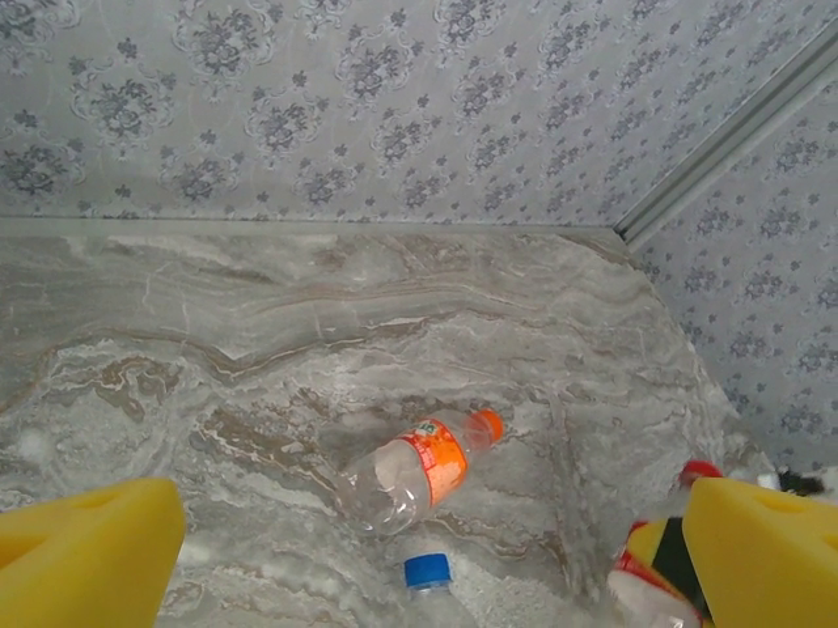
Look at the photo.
In the gripper frame, how far must I translate up or down so I'm aligned with the blue-capped bottle at pixel 426,595, in mm? Use a full sentence.
The up/down offset of the blue-capped bottle at pixel 426,595 from the tool axis, in the gripper frame, is 269mm down.
Give the horizontal offset in the image from the fingertips to the blue-capped bottle at pixel 426,595. (Unit: mm) Use a full sentence.
Measured left/right from the fingertips, the blue-capped bottle at pixel 426,595 sits 3mm to the left.
In 3D, how far are the fingertips from the orange-label bottle at pixel 432,438, in mm? Use a full sentence.
Right now, the orange-label bottle at pixel 432,438 is 291mm from the gripper tips.
